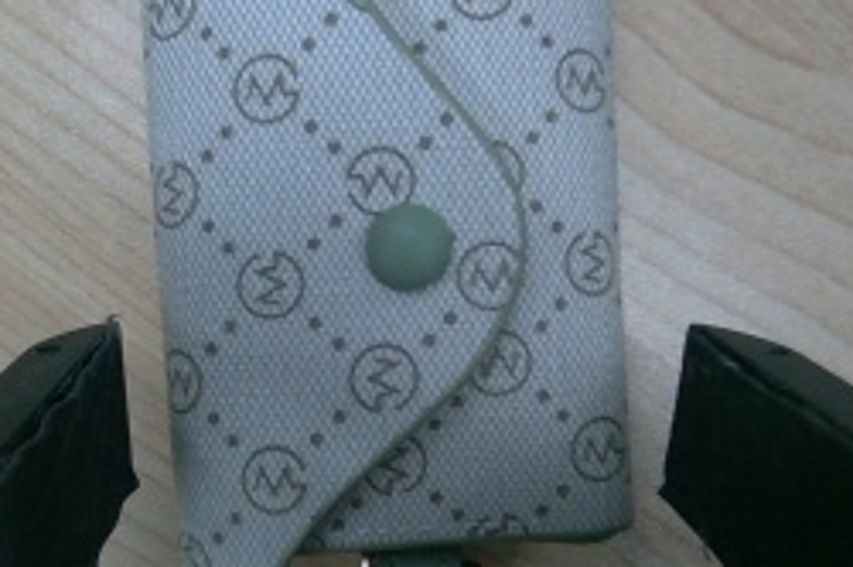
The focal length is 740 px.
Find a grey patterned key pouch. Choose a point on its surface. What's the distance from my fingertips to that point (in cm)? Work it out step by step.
Where the fingertips would meet: pixel (395, 360), depth: about 11.2 cm
Grey patterned key pouch: pixel (380, 80), depth: about 8.9 cm
Forward = object depth - fingertip depth = 8.9 - 11.2 = -2.3 cm
Right of the fingertips: about -0.4 cm
Down from the fingertips: about -3.5 cm
Straight-line distance = sqrt(forward^2 + right^2 + down^2) = sqrt((-2.3)^2 + (-0.4)^2 + (-3.5)^2) = 4.2 cm
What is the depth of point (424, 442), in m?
0.096
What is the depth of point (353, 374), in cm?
9.1
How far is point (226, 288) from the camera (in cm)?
9.3
